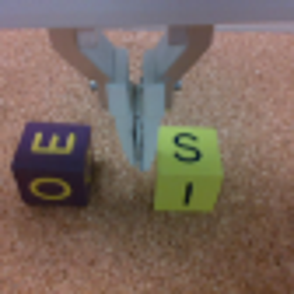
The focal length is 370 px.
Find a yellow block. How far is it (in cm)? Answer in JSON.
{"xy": [190, 173], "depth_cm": 18.6}
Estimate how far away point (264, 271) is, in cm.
18.7
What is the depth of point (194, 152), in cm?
19.5
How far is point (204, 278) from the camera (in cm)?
18.3
